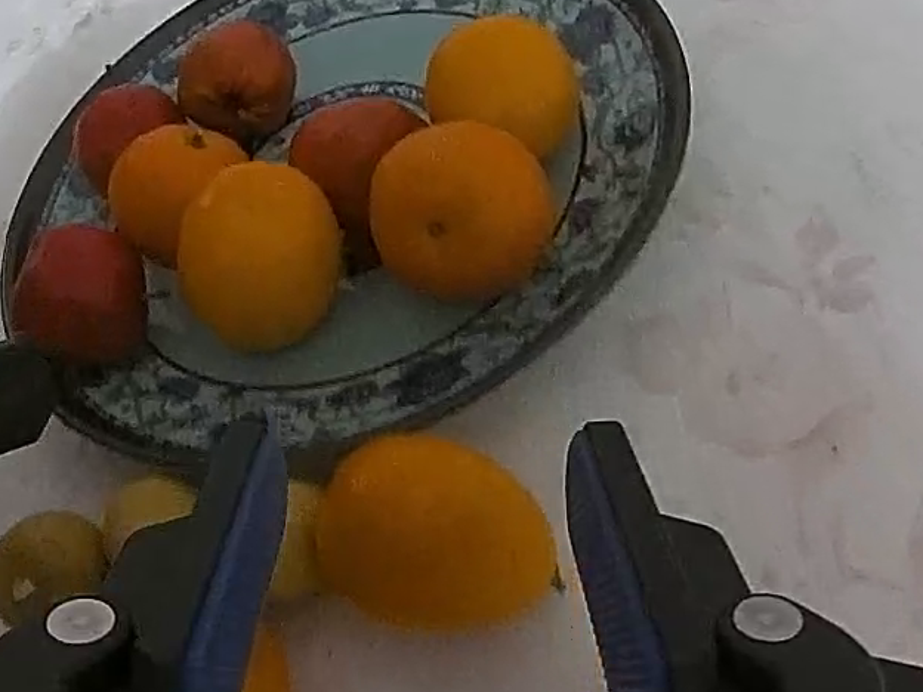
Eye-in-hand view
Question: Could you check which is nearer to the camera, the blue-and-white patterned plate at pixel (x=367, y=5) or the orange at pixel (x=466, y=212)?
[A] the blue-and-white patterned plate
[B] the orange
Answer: [B]

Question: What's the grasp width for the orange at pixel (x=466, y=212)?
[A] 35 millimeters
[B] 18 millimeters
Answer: [A]

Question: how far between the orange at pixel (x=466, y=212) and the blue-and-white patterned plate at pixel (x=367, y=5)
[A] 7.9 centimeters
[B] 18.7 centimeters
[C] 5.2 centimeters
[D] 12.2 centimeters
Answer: [D]

